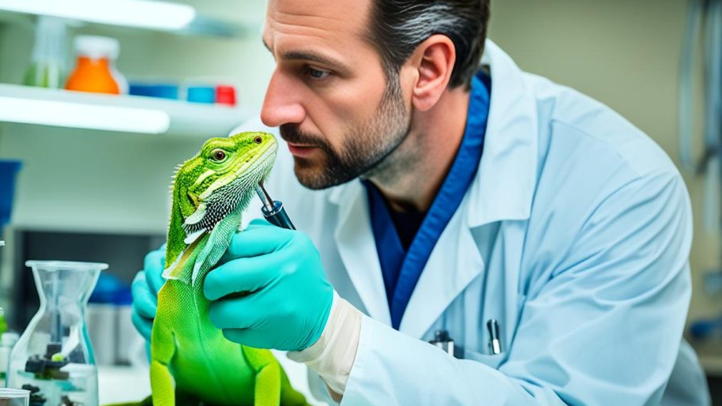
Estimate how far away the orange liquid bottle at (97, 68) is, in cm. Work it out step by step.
Edges: (94, 35), (94, 93)
True size ≈ 18.5 cm
Size in pixels = 93 - 35 = 58 px
Focal length ≈ 820 px
Depth = focal length × true size / size in pixels = 820 × 18.5 / 58 = 261.6 cm
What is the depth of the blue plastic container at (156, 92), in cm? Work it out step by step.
Edges: (128, 87), (178, 92)
True size ≈ 16.9 cm
Size in pixels = √((178 - 128)² + (92 - 87)²) = 50 px
Depth = focal length × true size / size in pixels = 820 × 16.9 / 50 = 277.2 cm
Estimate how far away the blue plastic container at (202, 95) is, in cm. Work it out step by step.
Edges: (186, 94), (215, 95)
True size ≈ 10.1 cm
Size in pixels = √((215 - 186)² + (95 - 94)²) = 29 px
Depth = focal length × true size / size in pixels = 820 × 10.1 / 29 = 285.6 cm
